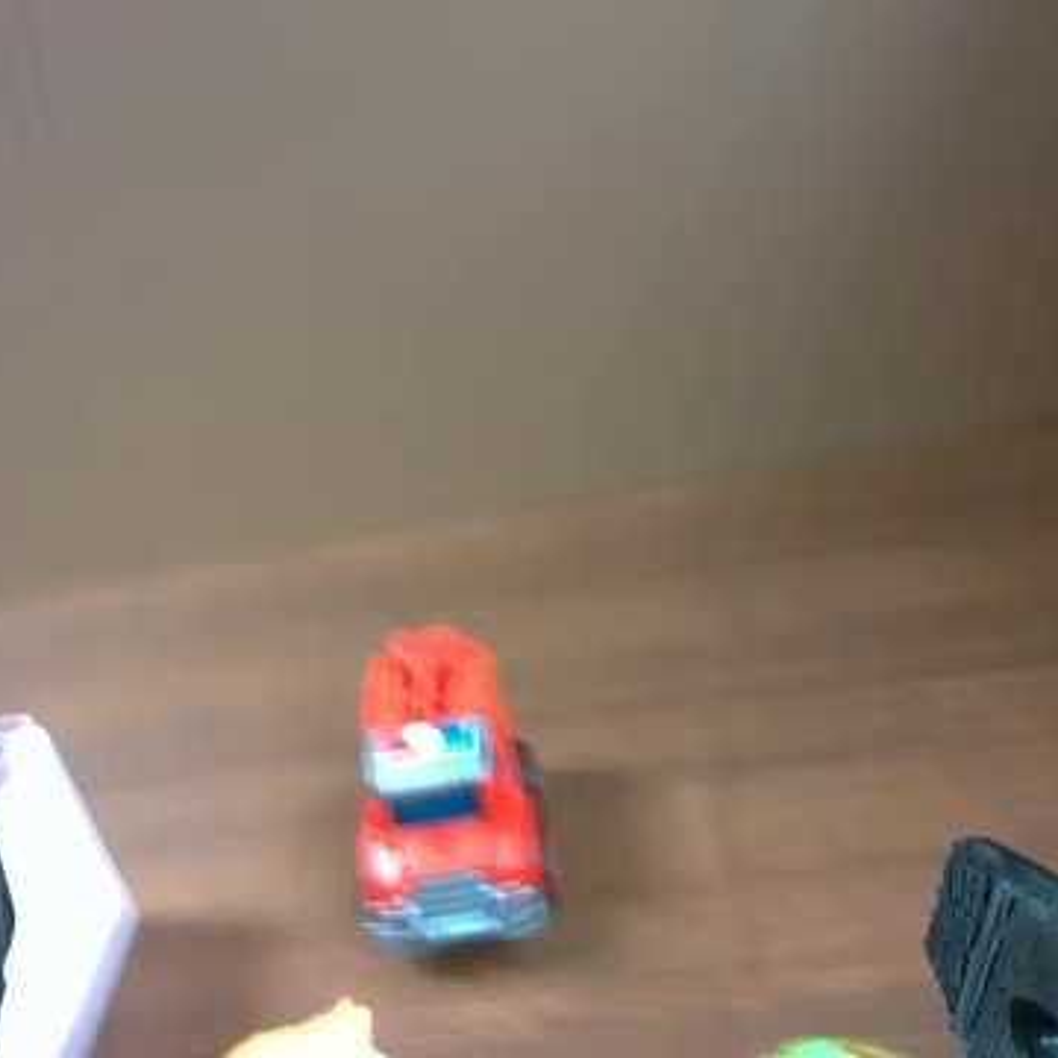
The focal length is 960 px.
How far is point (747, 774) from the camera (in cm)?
37.0
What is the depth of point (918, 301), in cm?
57.5
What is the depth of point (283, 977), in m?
0.32
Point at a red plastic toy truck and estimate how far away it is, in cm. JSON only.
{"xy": [454, 856], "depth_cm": 30.2}
